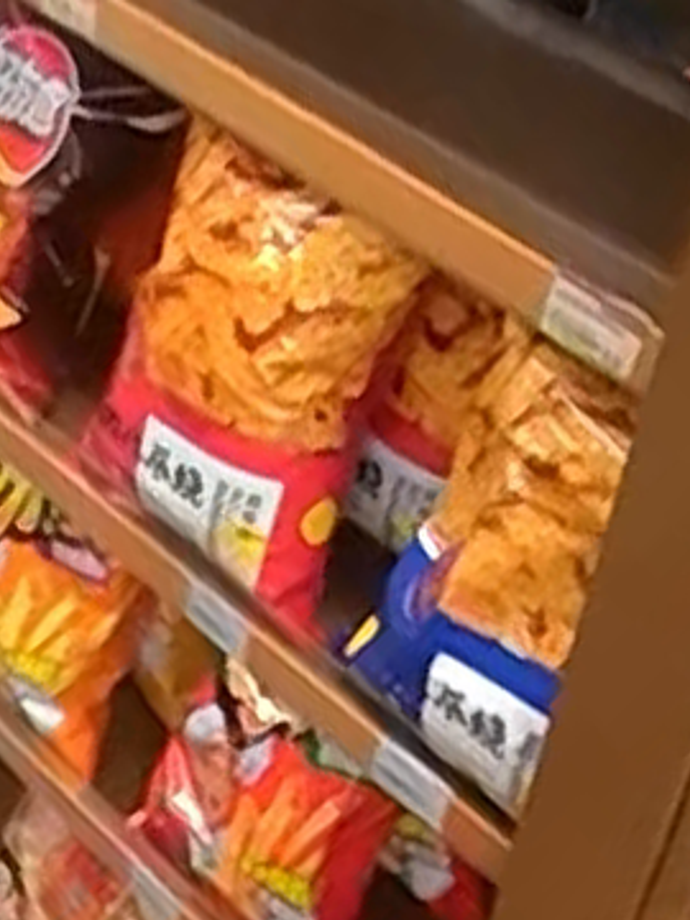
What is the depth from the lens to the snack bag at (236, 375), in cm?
75.4
